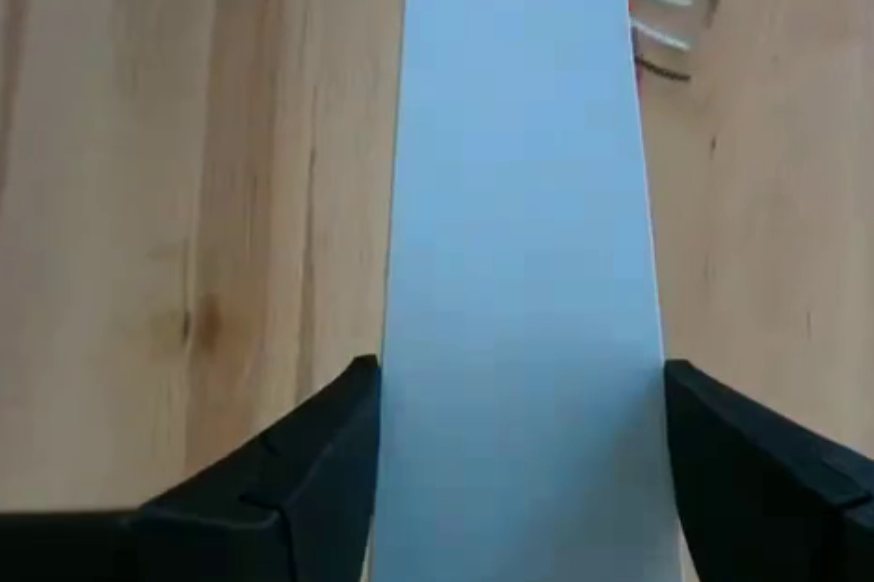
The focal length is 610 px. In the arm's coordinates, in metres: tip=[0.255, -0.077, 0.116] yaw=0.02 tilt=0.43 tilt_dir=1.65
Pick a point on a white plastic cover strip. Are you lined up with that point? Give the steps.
White plastic cover strip: pixel (525, 521)
Spot straight below the gripper: (523, 391)
Gap right in the picture ≈ 0.000 m
Gap up in the picture ≈ -0.018 m
Picture right, in the arm's axes = (cos(yaw), sin(yaw)) = (cos(0.02), sin(0.02)) = (1.000, 0.020)
Picture up, in the arm's axes = (-sin(yaw), cos(yaw)) = (-0.020, 1.000)
Move = gap right × picture right + gap up × picture up = 0.000 × (1.000, 0.020) + (-0.018) × (-0.020, 1.000) = (0.000, -0.018) m
Target = tip + move = (0.255, -0.077) + (0.000, -0.018) = (0.255, -0.095) m
Distance to move = √(0.000² + (-0.018)²) = 0.018 m
Lined up (within 0.02 m)? 0.018 < 0.02, so yes
